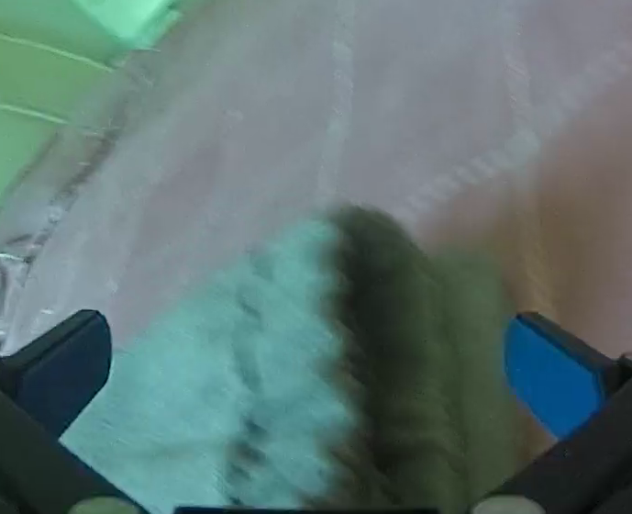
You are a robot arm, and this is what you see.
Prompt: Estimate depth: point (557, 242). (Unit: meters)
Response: About 0.237 m.

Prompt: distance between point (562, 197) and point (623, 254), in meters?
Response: About 0.048 m.

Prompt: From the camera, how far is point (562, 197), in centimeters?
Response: About 24.9 cm.

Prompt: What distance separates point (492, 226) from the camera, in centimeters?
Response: About 27.4 cm.

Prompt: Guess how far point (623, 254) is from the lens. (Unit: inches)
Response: About 8.2 in.

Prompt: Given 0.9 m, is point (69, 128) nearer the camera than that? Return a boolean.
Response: False

